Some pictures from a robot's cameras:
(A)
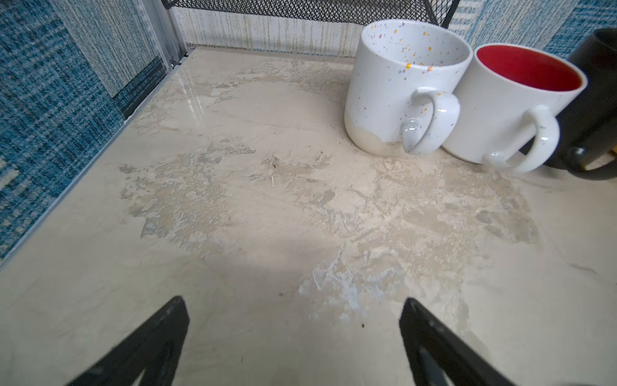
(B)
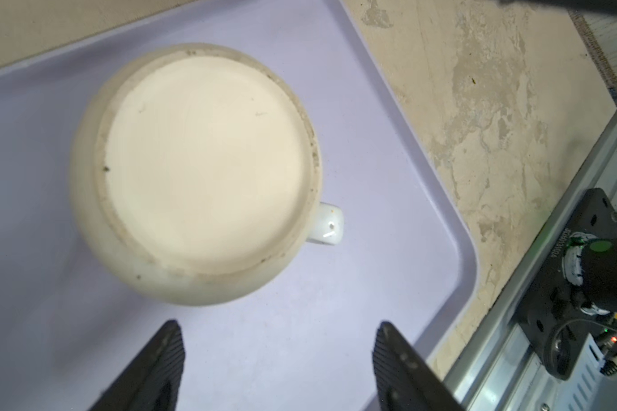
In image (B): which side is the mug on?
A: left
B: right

A

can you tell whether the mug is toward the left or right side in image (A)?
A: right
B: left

A

